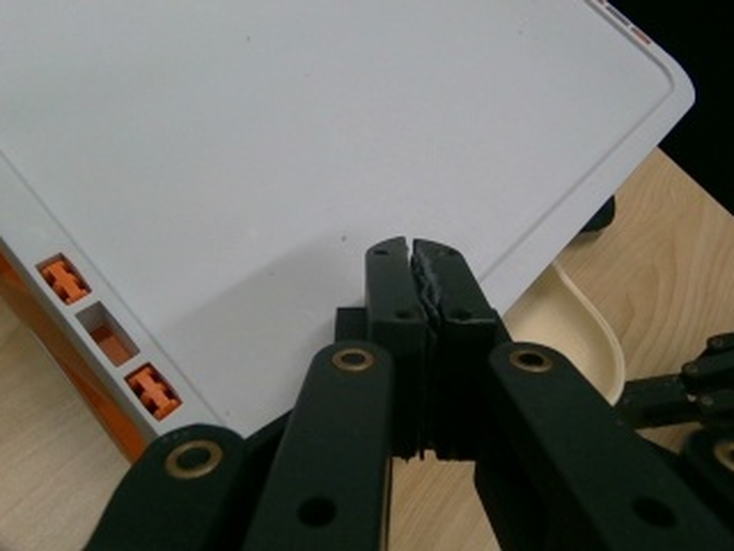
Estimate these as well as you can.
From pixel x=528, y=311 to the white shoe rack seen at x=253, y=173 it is 10.7 inches.
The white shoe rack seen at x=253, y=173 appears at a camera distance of 4.6 inches.
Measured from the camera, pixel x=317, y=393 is 2.6 inches away.
